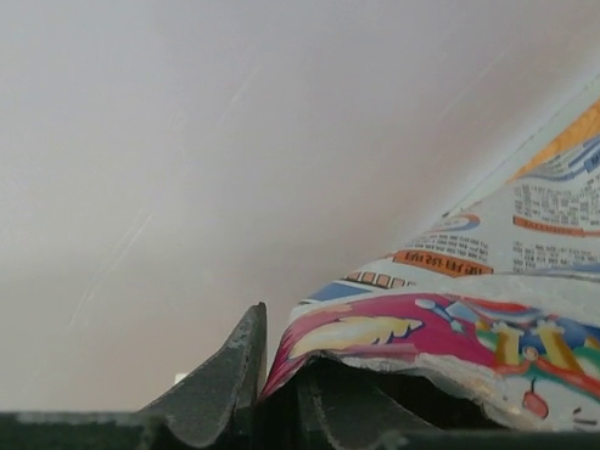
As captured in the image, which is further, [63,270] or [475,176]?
[475,176]

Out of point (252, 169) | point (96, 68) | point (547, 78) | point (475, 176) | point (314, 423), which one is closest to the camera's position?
point (314, 423)

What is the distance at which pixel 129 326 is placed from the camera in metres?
0.461

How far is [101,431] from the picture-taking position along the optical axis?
0.033 meters

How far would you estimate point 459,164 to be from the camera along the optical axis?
454mm

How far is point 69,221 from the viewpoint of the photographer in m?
0.365

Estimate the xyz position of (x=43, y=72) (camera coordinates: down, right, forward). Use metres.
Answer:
(-0.085, -0.143, 0.291)

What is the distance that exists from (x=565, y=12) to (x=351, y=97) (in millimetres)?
160

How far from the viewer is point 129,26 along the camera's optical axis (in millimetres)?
290

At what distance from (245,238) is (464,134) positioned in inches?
7.70

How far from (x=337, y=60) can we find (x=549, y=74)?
0.591 ft

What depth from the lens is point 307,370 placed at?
96mm

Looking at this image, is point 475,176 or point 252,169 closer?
point 252,169

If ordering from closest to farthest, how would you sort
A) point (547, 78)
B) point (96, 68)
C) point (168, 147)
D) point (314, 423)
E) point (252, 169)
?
point (314, 423)
point (96, 68)
point (168, 147)
point (252, 169)
point (547, 78)

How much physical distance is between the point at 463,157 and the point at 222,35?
23.5cm

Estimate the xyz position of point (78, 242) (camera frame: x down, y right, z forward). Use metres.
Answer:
(0.013, -0.163, 0.380)

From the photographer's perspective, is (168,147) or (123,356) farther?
(123,356)

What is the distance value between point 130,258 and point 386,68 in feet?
0.771

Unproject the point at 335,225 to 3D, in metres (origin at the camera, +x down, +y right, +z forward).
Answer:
(0.001, 0.030, 0.456)

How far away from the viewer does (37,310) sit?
0.413 meters

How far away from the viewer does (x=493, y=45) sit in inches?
14.82

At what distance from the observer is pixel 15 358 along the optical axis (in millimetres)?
443

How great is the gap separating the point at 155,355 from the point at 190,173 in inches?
8.81
